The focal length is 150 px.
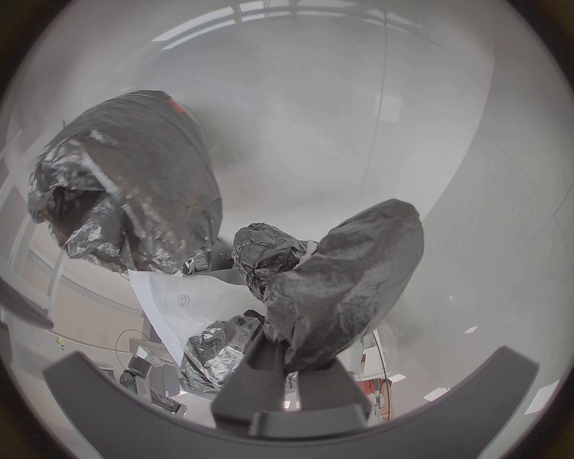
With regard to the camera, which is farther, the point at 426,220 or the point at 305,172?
the point at 426,220

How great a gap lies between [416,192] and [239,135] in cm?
64.8

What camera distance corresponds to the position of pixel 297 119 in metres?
0.28

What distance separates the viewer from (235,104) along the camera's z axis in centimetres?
23.3

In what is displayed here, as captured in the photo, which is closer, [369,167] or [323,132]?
[323,132]

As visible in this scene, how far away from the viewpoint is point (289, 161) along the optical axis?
35.6 centimetres

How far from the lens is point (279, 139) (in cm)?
30.8

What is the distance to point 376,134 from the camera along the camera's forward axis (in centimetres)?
31.1

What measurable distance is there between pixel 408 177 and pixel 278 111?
0.47 metres

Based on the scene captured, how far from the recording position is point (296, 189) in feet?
1.41

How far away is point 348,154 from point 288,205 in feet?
0.75

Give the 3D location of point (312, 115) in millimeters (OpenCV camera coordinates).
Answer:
(54, -234, 272)

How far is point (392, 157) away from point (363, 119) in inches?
6.34

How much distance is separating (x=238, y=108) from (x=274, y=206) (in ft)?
0.94

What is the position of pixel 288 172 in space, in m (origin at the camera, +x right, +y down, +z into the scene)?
(0.005, -0.146, 0.381)

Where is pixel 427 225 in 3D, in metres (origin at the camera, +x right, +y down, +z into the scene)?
(0.723, -0.023, 0.625)

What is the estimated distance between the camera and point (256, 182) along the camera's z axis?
1.285 ft

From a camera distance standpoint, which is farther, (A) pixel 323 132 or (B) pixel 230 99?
(A) pixel 323 132

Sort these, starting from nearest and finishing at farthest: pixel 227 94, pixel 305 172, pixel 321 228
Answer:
pixel 227 94
pixel 305 172
pixel 321 228

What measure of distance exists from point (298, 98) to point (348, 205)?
1.228 ft

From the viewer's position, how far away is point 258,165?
13.89 inches

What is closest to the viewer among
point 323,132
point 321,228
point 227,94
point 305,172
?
point 227,94

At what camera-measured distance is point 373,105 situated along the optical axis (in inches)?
9.99
